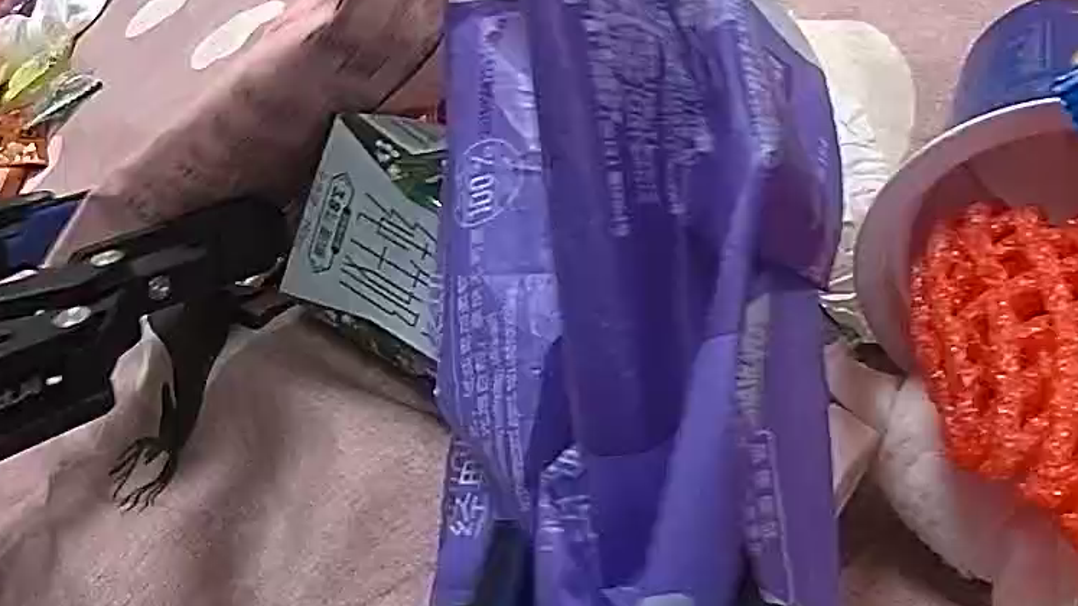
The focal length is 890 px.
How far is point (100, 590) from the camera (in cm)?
18.7
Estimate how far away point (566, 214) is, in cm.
10.2
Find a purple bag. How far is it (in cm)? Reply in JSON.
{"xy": [642, 150], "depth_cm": 10.7}
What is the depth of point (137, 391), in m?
0.230
